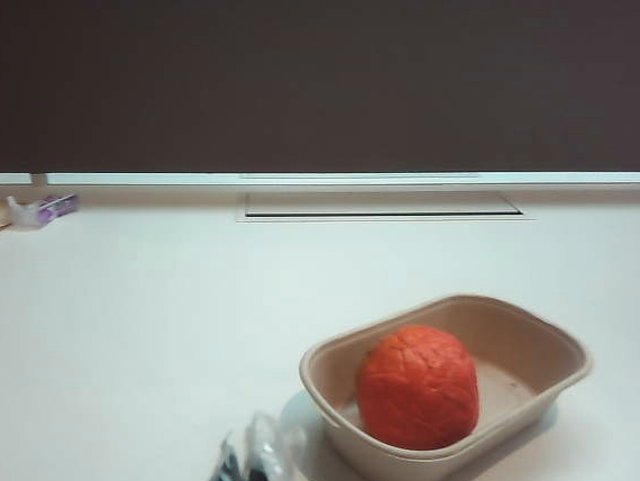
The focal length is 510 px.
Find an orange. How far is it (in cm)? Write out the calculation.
Location: (417, 381)
Edges: (356, 387), (476, 387)
Size in the image = 476 - 356 = 120 px
Actual size: about 6.7 cm
Distance = focal length * actual size / size in the image = 510 * 6.7 / 120 = 28.5 cm
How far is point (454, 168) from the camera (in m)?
0.780
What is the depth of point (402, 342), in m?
0.296
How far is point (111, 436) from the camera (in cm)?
32.8
